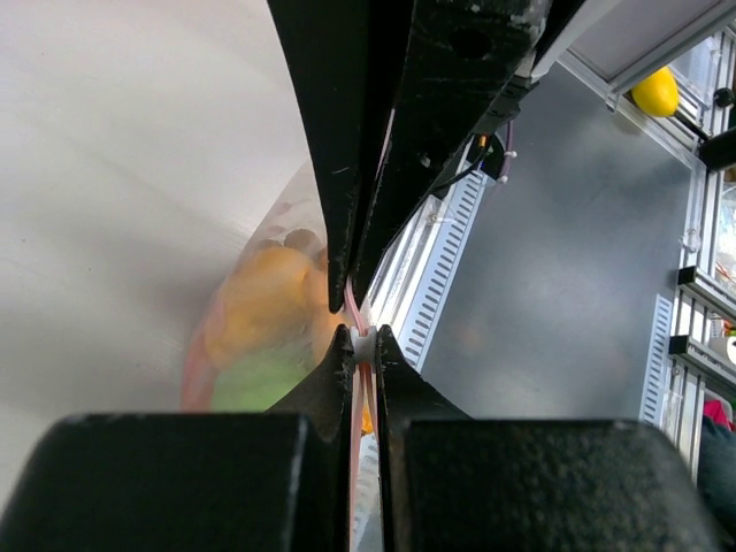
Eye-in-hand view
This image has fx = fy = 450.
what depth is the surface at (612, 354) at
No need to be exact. Roughly 624 millimetres.
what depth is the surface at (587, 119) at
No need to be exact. Roughly 720 millimetres.
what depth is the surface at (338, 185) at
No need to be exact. Roughly 135 millimetres.
